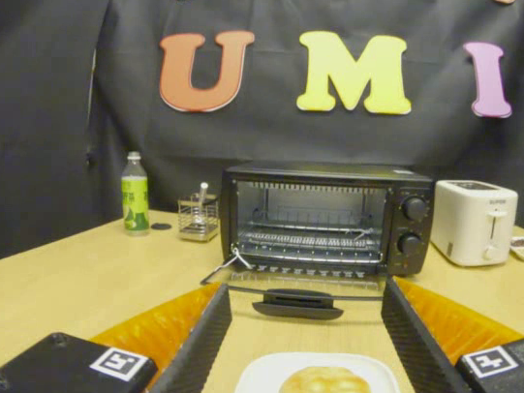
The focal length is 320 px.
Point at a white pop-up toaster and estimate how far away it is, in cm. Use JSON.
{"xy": [474, 204], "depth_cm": 49.8}
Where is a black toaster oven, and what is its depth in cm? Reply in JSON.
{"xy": [331, 219], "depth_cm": 67.9}
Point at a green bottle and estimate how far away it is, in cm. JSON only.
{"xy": [133, 173], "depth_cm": 61.1}
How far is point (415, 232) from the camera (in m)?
0.46
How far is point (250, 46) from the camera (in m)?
0.91
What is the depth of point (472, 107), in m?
0.88
